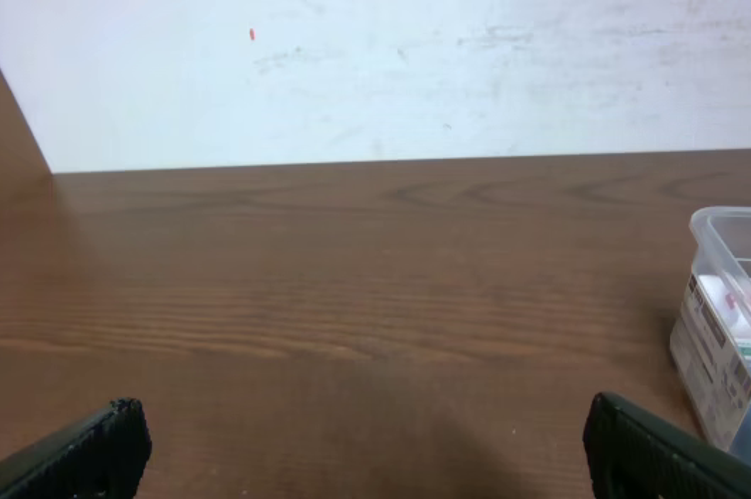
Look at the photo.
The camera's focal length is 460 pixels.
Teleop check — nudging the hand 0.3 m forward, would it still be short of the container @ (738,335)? Nope.
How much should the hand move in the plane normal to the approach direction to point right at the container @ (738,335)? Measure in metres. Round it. The gripper should go 0.19 m right and 0.06 m down.
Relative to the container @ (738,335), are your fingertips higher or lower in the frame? In the frame, the fingertips appear lower than the container @ (738,335).
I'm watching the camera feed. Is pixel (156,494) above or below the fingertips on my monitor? In the photo, pixel (156,494) is below the fingertips.
